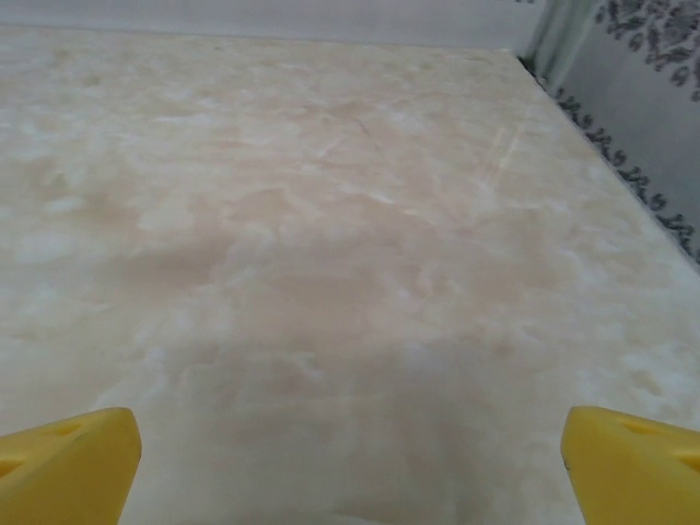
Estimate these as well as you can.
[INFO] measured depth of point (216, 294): 204 mm
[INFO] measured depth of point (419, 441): 171 mm
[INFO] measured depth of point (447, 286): 224 mm
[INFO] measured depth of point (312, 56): 371 mm
